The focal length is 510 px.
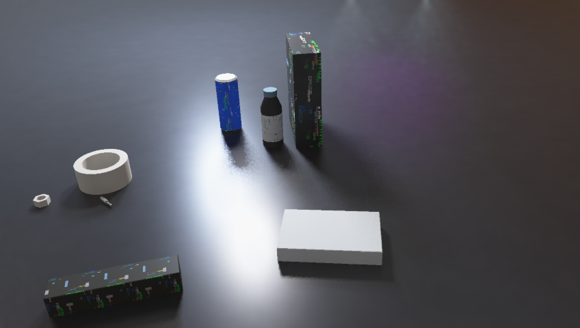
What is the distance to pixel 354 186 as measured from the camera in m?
1.014

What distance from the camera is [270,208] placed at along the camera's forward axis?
3.149ft

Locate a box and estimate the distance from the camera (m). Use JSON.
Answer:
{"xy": [330, 237], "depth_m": 0.830}

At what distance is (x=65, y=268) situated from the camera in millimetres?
829

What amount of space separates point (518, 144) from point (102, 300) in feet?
2.985

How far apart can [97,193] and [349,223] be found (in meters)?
0.514

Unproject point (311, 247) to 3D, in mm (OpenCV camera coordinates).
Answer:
(34, 132, 809)

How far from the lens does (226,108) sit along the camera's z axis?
1225mm

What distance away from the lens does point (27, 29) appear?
89.72 inches

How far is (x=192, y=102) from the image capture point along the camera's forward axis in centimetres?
143.6

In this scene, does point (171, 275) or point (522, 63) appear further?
point (522, 63)

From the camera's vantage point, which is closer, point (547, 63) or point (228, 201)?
point (228, 201)

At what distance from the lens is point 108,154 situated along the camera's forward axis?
1084 mm

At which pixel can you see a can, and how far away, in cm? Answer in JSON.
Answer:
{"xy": [228, 102], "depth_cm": 121.7}

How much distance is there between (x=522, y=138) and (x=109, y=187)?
90.8 centimetres

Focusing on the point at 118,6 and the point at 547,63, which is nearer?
the point at 547,63

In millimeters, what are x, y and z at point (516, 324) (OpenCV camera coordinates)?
(305, 217, 692)

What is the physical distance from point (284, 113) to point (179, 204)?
1.530 feet

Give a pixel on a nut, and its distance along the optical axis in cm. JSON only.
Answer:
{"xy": [42, 200], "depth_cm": 98.8}

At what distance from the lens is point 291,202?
3.193 feet
